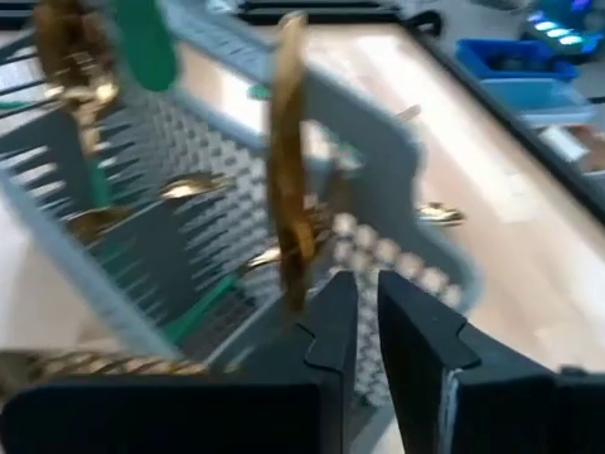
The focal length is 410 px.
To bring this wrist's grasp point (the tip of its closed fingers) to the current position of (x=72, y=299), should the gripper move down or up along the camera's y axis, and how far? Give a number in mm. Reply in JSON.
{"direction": "down", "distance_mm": 35}

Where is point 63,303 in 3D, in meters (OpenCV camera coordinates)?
(-0.173, 0.056, 0.308)

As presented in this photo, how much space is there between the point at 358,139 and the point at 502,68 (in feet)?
8.362

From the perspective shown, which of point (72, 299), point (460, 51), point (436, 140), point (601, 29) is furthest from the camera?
point (601, 29)

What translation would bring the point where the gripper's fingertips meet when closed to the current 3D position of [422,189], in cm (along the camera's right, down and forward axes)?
(10.8, -5.7, 31.2)

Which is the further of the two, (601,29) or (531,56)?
(601,29)

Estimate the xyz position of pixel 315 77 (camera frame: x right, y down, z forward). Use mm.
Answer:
(5, -54, 147)

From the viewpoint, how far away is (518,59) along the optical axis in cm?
237.1

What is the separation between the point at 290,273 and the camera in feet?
0.555

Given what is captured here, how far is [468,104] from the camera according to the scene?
0.551 meters

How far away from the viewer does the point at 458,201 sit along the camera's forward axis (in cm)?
41.1

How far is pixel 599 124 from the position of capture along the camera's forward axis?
2199 millimetres

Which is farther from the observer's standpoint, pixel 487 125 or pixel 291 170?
pixel 487 125

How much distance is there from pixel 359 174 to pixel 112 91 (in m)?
0.184

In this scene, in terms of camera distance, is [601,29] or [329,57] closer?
[329,57]

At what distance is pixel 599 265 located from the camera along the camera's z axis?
35.9 centimetres

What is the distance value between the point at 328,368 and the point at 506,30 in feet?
12.182

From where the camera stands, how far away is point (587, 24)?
8.849ft

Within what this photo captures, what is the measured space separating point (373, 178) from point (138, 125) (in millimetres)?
198

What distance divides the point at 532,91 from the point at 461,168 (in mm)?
1900

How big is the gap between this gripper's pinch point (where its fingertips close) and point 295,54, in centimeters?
8.8

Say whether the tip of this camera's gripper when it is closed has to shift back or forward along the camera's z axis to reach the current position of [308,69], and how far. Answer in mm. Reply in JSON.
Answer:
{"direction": "forward", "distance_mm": 40}

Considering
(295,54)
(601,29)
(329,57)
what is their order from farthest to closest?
(601,29) → (329,57) → (295,54)

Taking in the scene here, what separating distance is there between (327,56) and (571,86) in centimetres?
260.6

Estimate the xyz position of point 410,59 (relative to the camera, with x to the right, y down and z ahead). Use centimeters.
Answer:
(17.1, -26.3, 63.5)

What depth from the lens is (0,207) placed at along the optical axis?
14.58 inches

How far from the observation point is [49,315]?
0.301 meters
